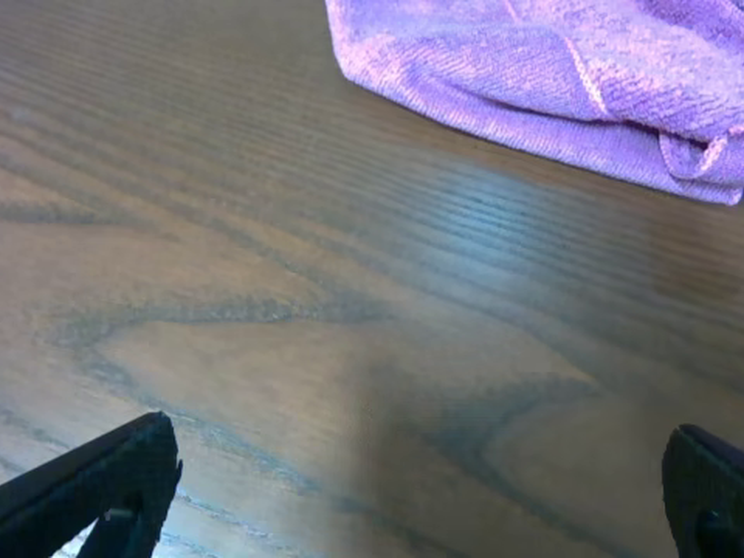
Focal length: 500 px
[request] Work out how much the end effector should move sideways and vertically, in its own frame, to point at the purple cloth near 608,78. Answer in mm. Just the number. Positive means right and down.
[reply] [73, -61]
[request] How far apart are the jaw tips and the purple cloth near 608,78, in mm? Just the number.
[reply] 166
